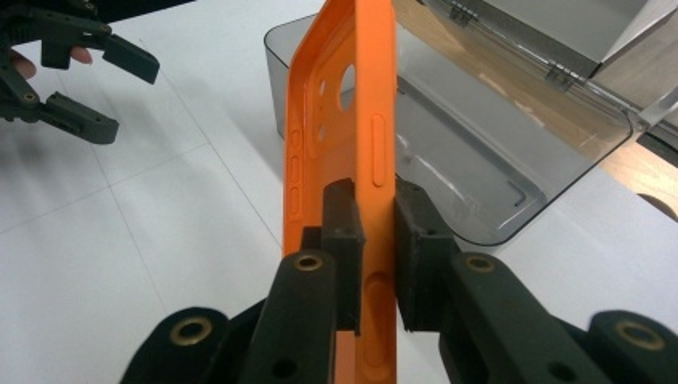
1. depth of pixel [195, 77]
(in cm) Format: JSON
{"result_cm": 38.2}
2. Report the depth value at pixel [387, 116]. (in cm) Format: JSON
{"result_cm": 9.7}
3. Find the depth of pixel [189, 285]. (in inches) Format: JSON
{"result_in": 10.1}
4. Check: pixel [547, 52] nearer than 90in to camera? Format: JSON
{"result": true}
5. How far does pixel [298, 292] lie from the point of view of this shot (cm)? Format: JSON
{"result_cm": 6.1}
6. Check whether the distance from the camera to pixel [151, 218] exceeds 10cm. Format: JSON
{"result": true}
